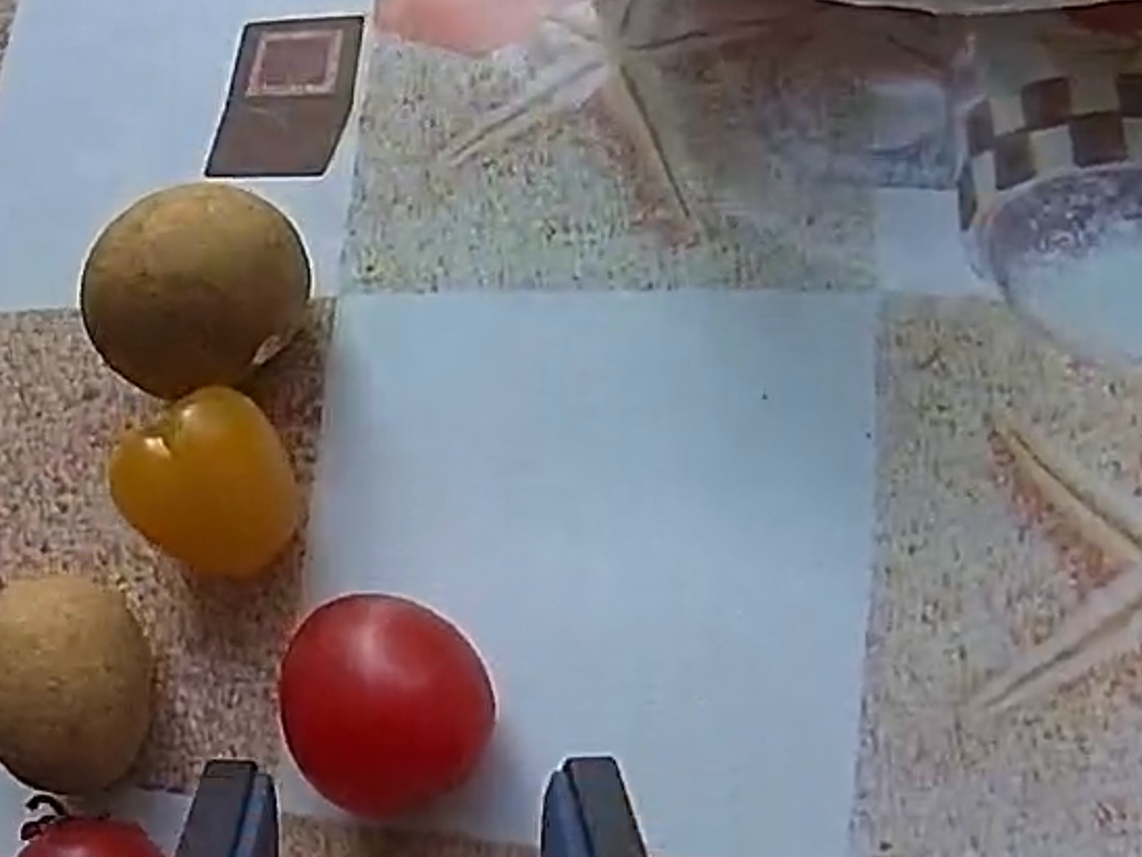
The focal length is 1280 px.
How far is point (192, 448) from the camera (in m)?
0.141
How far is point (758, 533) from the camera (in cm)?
13.5
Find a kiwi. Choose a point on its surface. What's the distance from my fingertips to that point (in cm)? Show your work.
Where the fingertips would meet: at (411, 833), depth ≈ 12.9 cm
Kiwi: at (196, 275), depth ≈ 14.2 cm
Ahead = object depth - fingertip depth = 14.2 - 12.9 = 1.3 cm
Right of the fingertips ≈ -2.4 cm
Down from the fingertips ≈ -6.0 cm
Distance = sqrt(ahead^2 + right^2 + down^2) = sqrt(1.3^2 + (-2.4)^2 + (-6.0)^2) = 6.6 cm
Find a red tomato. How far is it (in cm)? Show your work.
Pixel: (392, 708)
Edge pixels: (349, 597), (418, 804)
Span in the image = sqrt((418 - 349)^2 + (804 - 597)^2) = 218 px
Actual span ≈ 2.3 cm
Depth = focal length * actual span / span in the image = 1280 * 2.3 / 218 = 13.5 cm
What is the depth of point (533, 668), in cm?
14.1
